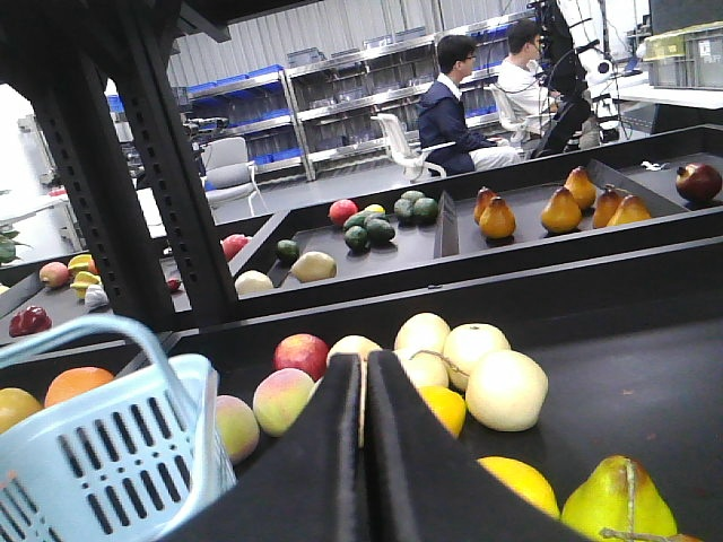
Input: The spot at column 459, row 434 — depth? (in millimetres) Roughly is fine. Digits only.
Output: 589
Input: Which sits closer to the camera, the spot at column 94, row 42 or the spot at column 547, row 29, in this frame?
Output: spot at column 94, row 42
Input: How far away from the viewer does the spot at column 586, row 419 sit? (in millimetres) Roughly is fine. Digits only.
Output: 571
